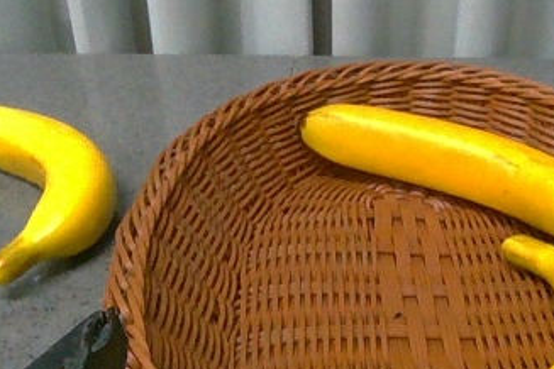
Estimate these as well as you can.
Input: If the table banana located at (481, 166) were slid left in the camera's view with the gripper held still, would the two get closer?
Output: Yes
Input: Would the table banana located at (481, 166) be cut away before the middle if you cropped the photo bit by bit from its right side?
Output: Yes
